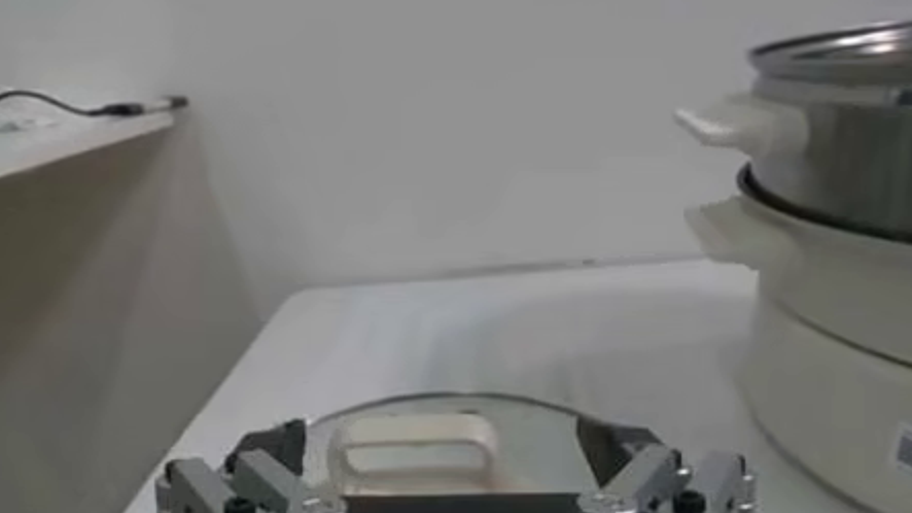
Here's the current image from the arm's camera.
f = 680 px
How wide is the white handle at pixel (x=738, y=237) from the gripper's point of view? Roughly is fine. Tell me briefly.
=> About 1in across.
